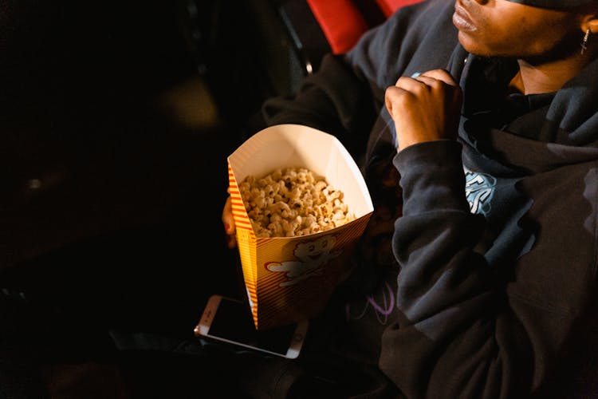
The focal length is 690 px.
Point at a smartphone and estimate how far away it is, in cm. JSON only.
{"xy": [245, 331], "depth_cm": 84.3}
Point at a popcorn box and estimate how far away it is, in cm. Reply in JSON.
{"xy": [303, 257], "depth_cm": 67.1}
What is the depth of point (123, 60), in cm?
74.6
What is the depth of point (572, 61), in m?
0.694
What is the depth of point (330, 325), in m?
0.870
